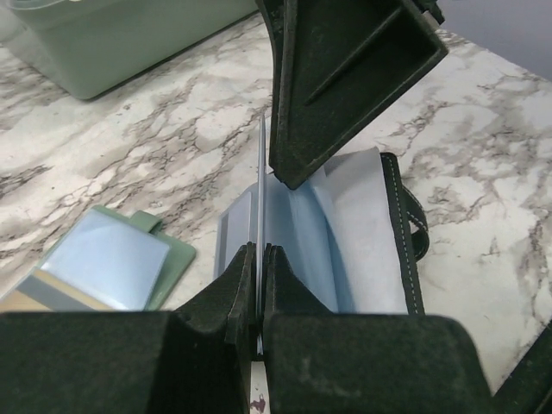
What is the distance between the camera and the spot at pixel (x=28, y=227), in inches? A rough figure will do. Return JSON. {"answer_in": 11}
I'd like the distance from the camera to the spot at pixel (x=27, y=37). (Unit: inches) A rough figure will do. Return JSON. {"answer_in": 13}
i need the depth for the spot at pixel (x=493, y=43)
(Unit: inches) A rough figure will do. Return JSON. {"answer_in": 19}
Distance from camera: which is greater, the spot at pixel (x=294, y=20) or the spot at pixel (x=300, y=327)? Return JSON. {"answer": "spot at pixel (x=294, y=20)"}
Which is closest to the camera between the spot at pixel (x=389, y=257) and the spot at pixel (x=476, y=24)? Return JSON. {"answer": "spot at pixel (x=389, y=257)"}
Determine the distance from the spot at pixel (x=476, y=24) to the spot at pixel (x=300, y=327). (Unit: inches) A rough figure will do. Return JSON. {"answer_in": 24}
